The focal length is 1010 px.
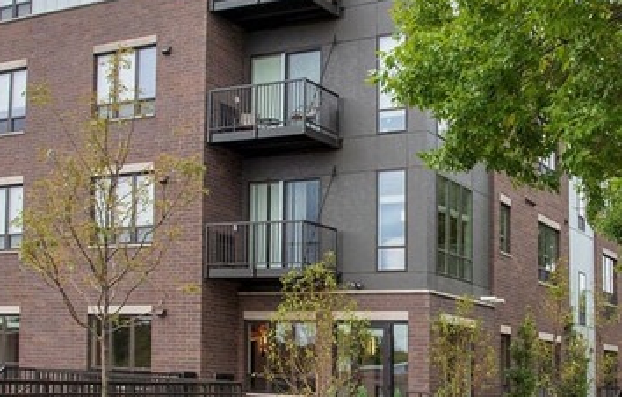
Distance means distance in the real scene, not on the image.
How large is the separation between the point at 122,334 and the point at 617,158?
17996 millimetres

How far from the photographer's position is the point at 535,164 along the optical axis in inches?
517

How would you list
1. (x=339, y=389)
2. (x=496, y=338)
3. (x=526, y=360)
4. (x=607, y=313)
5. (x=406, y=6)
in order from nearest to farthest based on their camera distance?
(x=406, y=6) < (x=339, y=389) < (x=526, y=360) < (x=496, y=338) < (x=607, y=313)

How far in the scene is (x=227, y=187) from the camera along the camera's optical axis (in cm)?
2575

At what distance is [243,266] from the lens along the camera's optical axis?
24.7 metres

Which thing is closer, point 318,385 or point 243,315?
point 318,385

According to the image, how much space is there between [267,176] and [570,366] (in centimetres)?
901

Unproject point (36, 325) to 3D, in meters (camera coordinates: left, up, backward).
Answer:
(7.21, -3.37, -27.49)

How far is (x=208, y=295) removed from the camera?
24741mm

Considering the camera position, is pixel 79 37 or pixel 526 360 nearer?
pixel 526 360

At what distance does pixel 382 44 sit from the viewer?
24.8 m

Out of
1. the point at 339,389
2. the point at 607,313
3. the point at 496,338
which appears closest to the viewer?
the point at 339,389

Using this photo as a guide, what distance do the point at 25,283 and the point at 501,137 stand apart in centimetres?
1895

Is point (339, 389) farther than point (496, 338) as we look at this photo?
No

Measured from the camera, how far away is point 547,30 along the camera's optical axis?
9.83 metres

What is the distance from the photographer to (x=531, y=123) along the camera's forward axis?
1190cm

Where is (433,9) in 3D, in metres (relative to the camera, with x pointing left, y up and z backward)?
(-1.56, 2.41, -12.96)

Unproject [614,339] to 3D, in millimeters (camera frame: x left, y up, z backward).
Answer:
(-11797, -5509, -38527)

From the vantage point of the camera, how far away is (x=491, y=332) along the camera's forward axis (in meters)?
26.8

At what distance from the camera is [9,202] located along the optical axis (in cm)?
2877

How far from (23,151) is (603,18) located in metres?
21.6

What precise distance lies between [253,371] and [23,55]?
36.0 ft

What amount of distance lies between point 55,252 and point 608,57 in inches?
244
